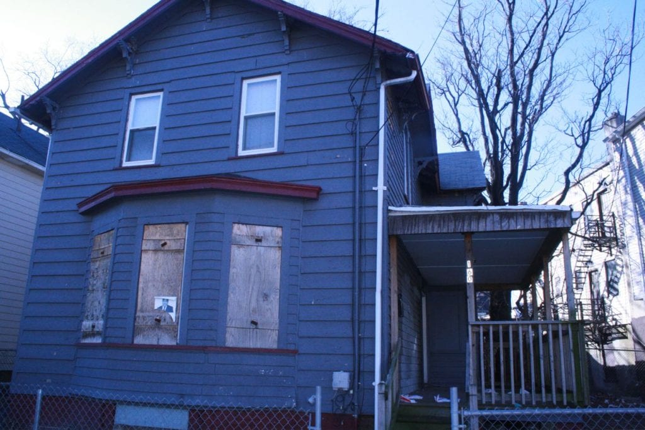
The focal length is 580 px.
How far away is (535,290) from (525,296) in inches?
82.1

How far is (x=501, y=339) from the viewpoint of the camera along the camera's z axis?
7.91 m

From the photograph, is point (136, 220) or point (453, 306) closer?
point (136, 220)

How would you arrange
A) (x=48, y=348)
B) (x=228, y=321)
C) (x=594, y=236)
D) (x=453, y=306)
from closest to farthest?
(x=228, y=321) → (x=48, y=348) → (x=453, y=306) → (x=594, y=236)

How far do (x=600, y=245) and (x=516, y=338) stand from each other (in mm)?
12368

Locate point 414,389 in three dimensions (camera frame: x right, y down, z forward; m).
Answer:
(1.78, 3.36, 11.20)

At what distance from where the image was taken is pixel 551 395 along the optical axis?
25.2ft

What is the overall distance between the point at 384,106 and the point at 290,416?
478 centimetres

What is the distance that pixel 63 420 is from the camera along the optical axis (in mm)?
9203

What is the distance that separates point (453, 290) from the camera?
45.4 ft

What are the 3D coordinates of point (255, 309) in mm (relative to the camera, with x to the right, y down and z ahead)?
(-971, 1363, 8414)

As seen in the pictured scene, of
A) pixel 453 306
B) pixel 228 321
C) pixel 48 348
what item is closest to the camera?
pixel 228 321

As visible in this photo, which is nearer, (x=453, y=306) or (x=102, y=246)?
(x=102, y=246)

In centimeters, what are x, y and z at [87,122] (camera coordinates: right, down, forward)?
(-439, -174, 1088)

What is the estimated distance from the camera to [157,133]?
1022 centimetres

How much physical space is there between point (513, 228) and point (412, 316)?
4.33 m

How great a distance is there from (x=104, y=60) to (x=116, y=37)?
59 centimetres

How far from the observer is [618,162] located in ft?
67.5

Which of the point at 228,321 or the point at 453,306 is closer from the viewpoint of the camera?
the point at 228,321

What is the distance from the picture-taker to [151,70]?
420 inches

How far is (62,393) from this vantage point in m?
9.37

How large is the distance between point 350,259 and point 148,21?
580cm

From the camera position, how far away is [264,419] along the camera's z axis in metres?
8.05
